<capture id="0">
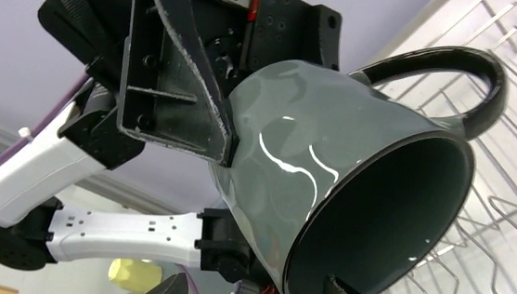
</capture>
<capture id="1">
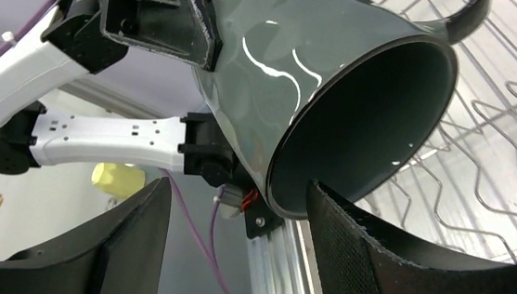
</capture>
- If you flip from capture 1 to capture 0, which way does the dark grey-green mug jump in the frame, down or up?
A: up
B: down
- B
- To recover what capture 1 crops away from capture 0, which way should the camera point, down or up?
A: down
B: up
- B
